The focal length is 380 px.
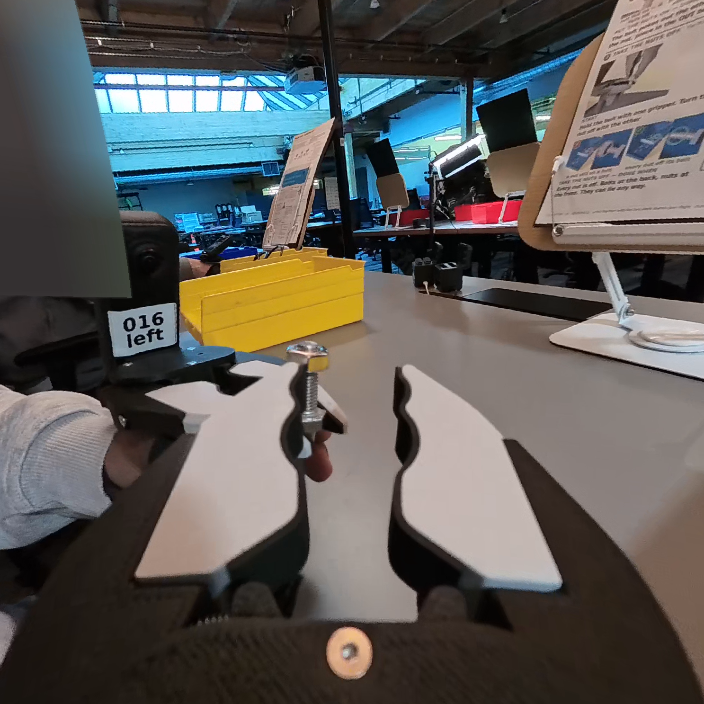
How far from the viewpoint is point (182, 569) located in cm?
6.1

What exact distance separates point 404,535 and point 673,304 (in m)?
0.716

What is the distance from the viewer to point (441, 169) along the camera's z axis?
236.2 cm

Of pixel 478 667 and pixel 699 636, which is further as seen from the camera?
pixel 699 636

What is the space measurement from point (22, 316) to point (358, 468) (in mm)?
993

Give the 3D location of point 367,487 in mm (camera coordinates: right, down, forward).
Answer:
(12, 105, 282)

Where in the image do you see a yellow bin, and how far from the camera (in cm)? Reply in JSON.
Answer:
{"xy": [280, 301], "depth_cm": 60.8}

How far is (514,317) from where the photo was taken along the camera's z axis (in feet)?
2.061

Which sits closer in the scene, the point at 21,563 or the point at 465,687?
the point at 465,687

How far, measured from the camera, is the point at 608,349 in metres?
0.455

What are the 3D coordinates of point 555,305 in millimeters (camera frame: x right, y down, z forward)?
(342, -73, 653)

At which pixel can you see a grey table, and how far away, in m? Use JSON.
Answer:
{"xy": [512, 407], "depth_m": 0.368}

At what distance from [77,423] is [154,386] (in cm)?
11.6

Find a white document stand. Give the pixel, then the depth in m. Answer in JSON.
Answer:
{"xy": [684, 343], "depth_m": 0.430}

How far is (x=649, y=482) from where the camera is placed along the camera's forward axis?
25.2 cm

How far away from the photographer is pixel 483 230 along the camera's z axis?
2.144m

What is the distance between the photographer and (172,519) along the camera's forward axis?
6.9 centimetres

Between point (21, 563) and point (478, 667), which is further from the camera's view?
point (21, 563)

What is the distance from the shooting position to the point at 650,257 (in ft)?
6.103

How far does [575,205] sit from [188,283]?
597 mm
